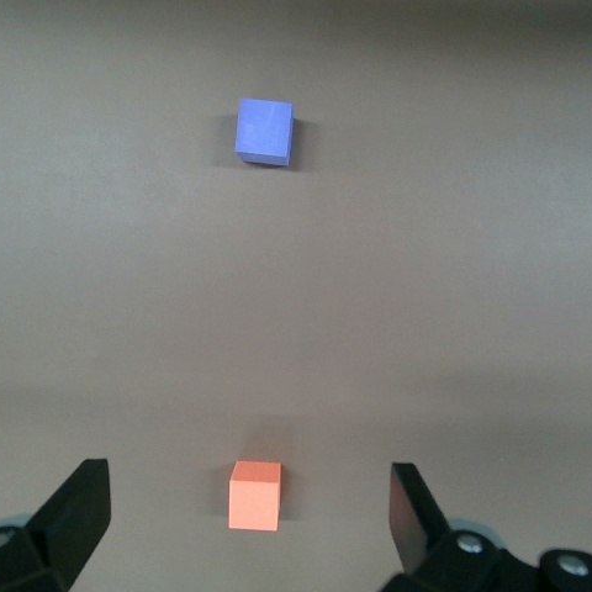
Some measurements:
Does the block located at 253,511 fit in 1 in of space side to side?
1) No
2) Yes
-> 1) No
How far is the small light sky-blue matte cube located at 264,130 from where the picture was taken?
1) 158.8 in
2) 21.3 in
3) 41.6 in
4) 81.3 in
-> 2) 21.3 in
